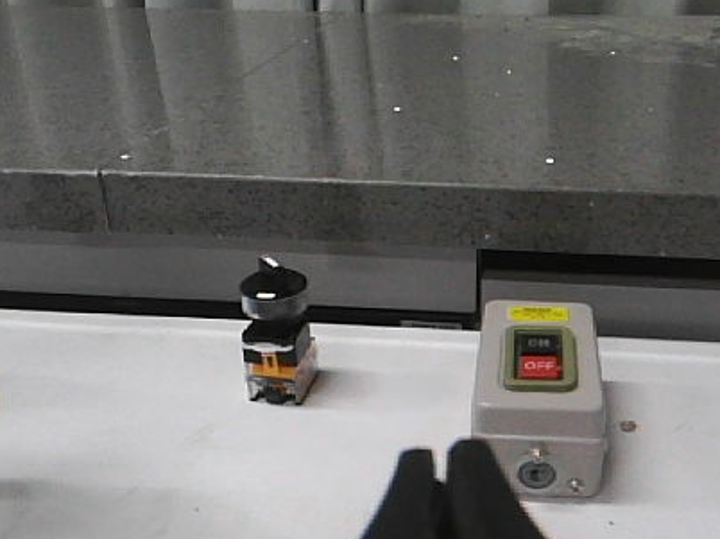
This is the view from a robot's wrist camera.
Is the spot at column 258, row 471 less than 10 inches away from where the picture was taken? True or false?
False

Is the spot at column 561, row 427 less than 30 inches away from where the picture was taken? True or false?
True

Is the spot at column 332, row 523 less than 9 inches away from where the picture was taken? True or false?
False

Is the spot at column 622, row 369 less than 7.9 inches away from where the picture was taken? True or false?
False

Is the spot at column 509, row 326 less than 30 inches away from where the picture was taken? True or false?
True

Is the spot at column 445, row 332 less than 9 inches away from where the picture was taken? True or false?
False

